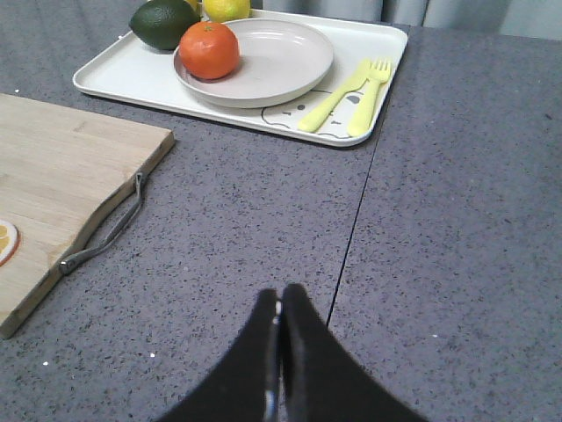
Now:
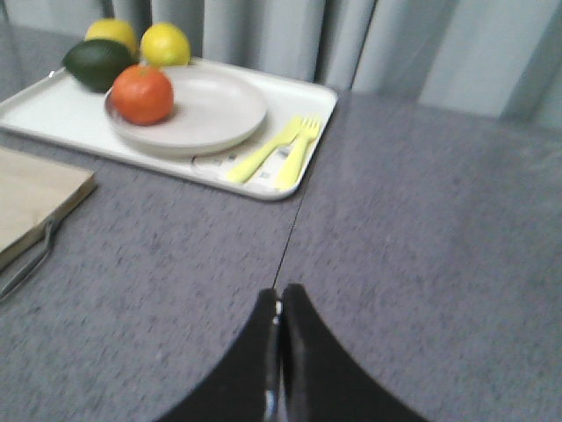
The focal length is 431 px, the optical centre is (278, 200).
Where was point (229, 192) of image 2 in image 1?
[302, 141]
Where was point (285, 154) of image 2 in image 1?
[356, 99]
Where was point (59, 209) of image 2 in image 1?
[145, 164]
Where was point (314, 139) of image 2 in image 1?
[386, 81]
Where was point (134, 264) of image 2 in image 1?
[218, 212]
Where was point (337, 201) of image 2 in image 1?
[414, 145]
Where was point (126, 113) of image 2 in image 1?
[195, 70]
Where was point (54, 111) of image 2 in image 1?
[128, 72]
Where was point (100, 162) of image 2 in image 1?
[176, 118]
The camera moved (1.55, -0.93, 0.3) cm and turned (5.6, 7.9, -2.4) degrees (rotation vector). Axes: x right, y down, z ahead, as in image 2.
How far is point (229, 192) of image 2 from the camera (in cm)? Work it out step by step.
In image 1: (302, 141)
Lens distortion: small
With the camera's turn undone = (302, 141) rotated by (-5.6, -7.9, 2.4) degrees = (244, 183)
Shift in x = 244 - 229 = 15 px
Pixels from centre = 244 - 278 = -34 px
Depth = (focal length · move right - pixels from centre · move ahead) / shift = (431 · 1.55 - (-34) · 0.3) / 15 = (668.05 - (-10.2)) / 15 = 678.25 / 15 = 45.2 cm
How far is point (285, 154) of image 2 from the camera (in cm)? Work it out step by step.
In image 1: (356, 99)
Lens distortion: small
With the camera's turn undone = (356, 99) rotated by (-5.6, -7.9, 2.4) degrees = (298, 146)
Shift in x = 298 - 285 = 13 px
Pixels from centre = 298 - 278 = 20 px
Depth = (focal length · move right - pixels from centre · move ahead) / shift = (431 · 1.55 - 20 · 0.3) / 13 = (668.05 - 6) / 13 = 662.05 / 13 = 50.9 cm
